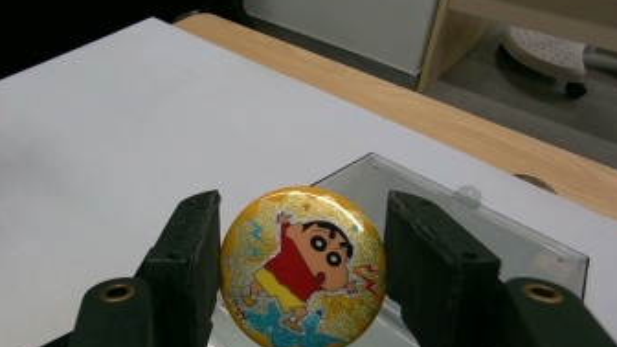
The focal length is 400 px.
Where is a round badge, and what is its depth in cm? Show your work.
Pixel: (303, 274)
Opposite edges: (223, 271), (384, 271)
Size in pixels = 384 - 223 = 161 px
True size ~ 3.6 cm
Depth = focal length * true size / size in pixels = 400 * 3.6 / 161 = 8.9 cm
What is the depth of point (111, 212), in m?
0.34
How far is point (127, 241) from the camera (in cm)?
31.4
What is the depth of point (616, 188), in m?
0.36
